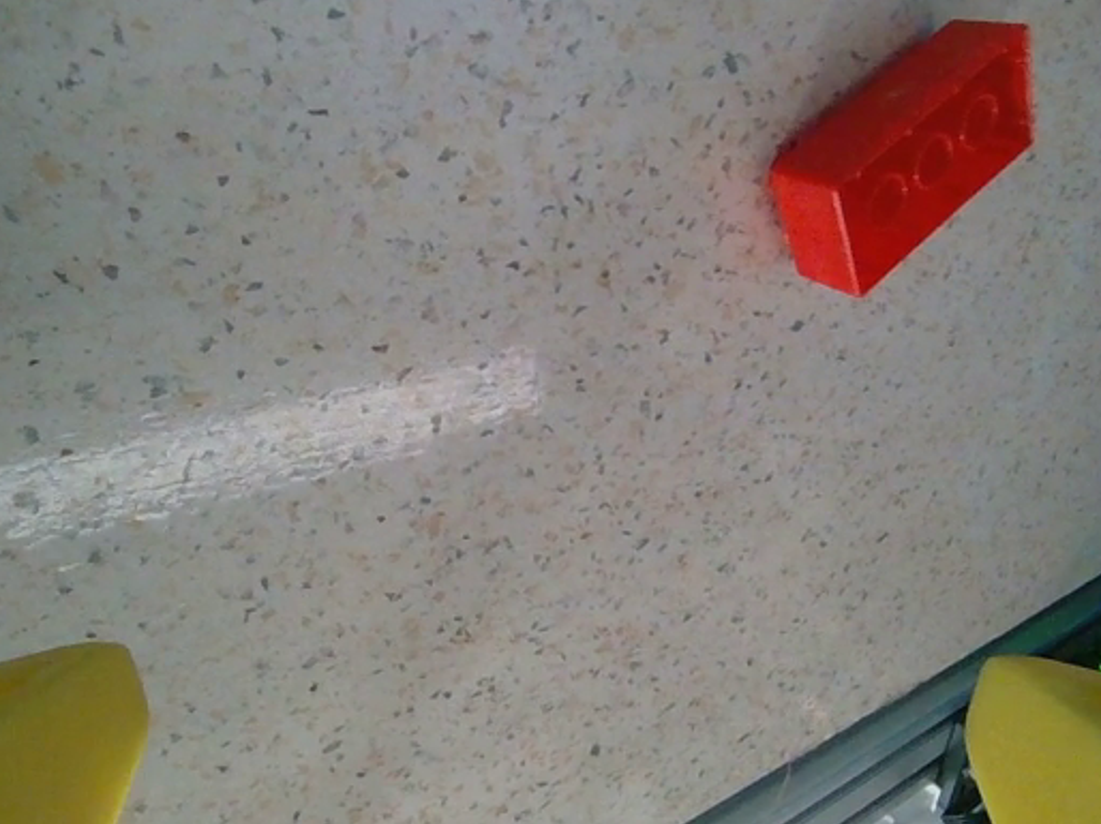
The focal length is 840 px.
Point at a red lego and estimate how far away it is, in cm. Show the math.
Position in the image: (896, 157)
Edge pixels: (792, 249), (1029, 39)
Span in the image = √((1029 - 792)² + (249 - 39)²) = 317 px
Real span ≈ 7.0 cm
Distance = focal length · real span / span in the image = 840 · 7.0 / 317 = 18.5 cm
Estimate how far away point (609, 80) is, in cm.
16.1
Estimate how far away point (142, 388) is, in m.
0.137
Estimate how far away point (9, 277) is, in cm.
12.0
